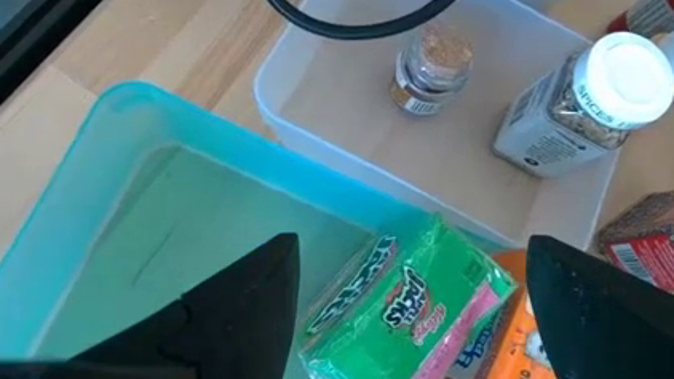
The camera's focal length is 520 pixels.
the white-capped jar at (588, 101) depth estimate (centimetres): 23
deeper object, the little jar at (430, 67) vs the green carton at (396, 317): little jar
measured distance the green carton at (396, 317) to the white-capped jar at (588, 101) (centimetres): 14
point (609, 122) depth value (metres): 0.23
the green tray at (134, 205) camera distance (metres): 0.30
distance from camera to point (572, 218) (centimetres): 28
